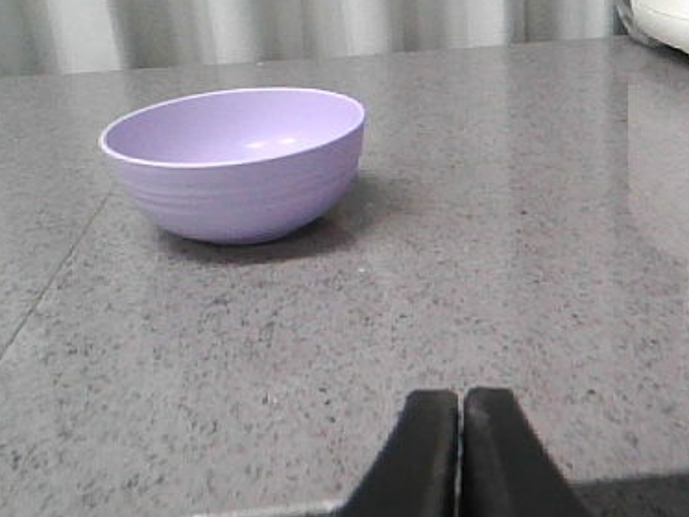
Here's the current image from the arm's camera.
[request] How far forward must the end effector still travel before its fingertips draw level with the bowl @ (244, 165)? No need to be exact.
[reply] 0.30 m.
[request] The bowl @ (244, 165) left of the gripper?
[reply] Yes.
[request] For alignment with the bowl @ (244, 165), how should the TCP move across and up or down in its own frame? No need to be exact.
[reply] Left: 0.10 m, down: 0.05 m.
